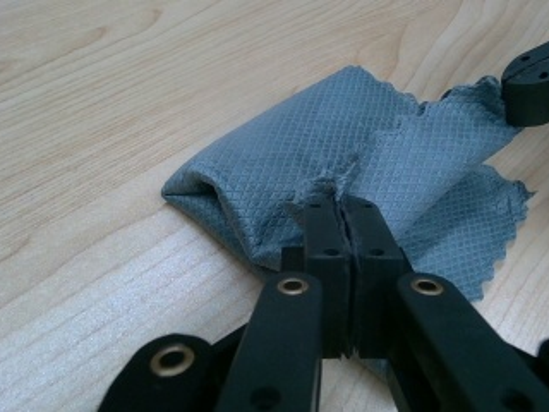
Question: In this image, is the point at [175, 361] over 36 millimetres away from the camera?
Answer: yes

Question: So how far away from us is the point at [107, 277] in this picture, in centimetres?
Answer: about 13.1 centimetres

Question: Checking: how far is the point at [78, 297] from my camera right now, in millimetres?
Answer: about 126 millimetres

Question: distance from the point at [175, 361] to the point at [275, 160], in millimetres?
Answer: about 91 millimetres

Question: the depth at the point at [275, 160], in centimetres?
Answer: about 14.0 centimetres

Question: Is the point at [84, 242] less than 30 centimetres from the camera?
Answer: yes

